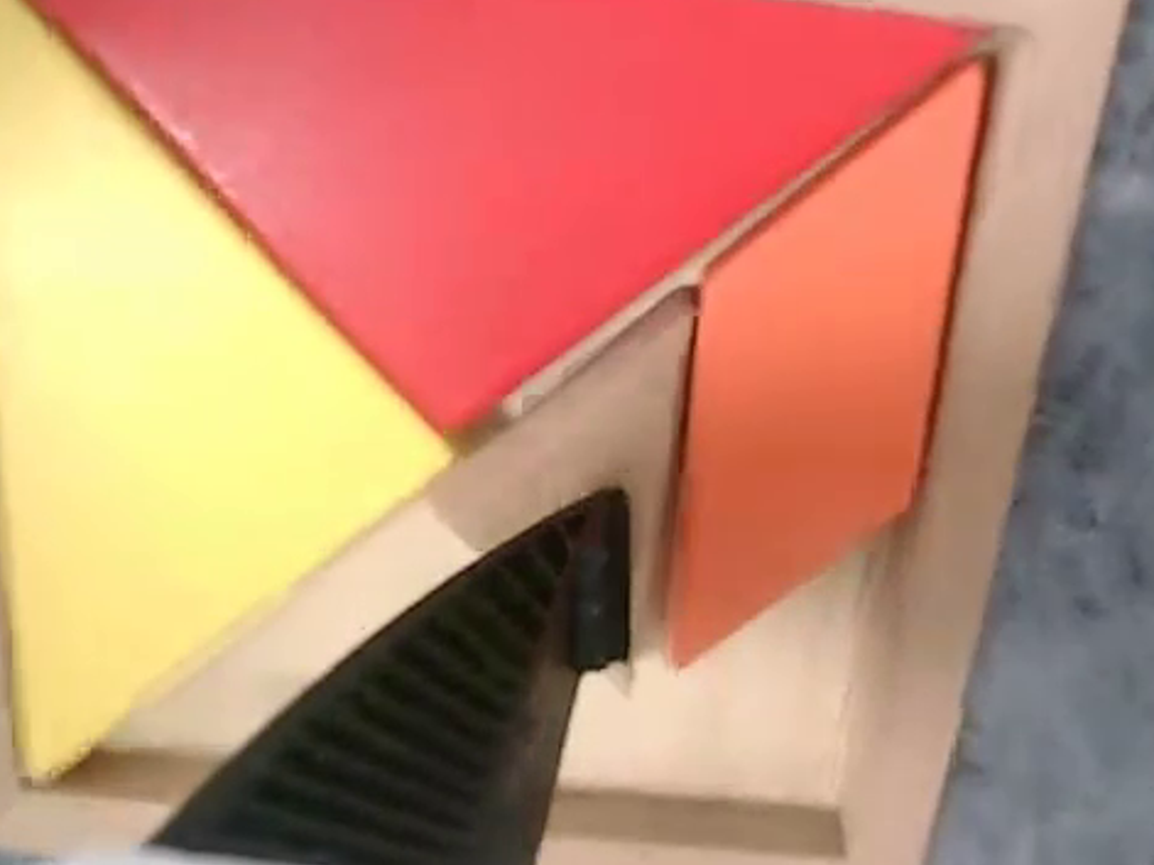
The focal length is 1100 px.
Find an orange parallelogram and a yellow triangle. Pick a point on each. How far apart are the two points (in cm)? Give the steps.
Orange parallelogram: at (814, 368), depth ~ 12.0 cm
Yellow triangle: at (143, 383), depth ~ 11.8 cm
Difference in the image plane ~ 7.2 cm
Depth difference = 12.0 - 11.8 = 0.2 cm
Total distance = sqrt(difference in the image plane**2 + depth difference**2) = sqrt(7.2**2 + 0.2**2) = 7.2 cm
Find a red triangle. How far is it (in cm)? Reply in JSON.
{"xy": [486, 162], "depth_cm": 11.3}
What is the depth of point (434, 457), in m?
0.121
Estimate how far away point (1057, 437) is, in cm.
13.3
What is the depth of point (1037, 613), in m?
0.140
